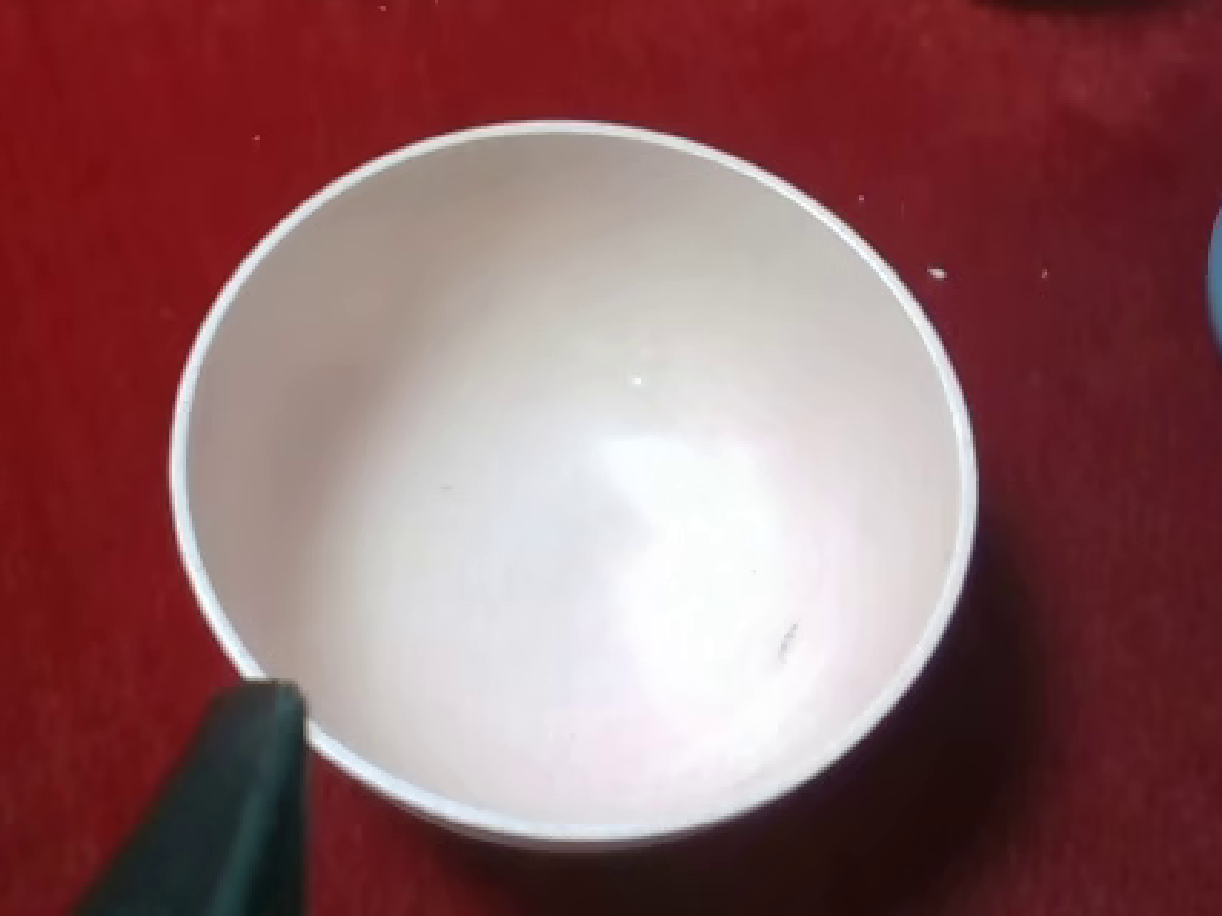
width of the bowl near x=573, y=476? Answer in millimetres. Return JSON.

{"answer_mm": 141}

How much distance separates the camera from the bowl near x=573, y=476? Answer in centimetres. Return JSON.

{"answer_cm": 37.1}

